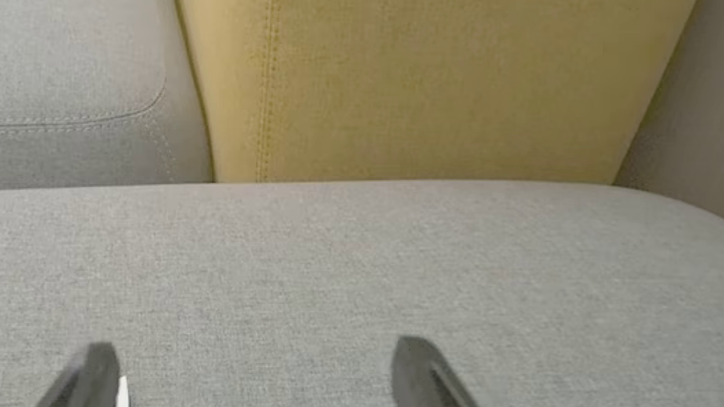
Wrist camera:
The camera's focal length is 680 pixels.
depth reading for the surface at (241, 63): 0.47 m.
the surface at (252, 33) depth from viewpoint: 0.46 m.
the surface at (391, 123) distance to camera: 0.48 m.
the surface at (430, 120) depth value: 0.48 m.
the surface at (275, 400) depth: 0.22 m.
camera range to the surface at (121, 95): 0.51 m.
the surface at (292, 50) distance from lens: 0.44 m.
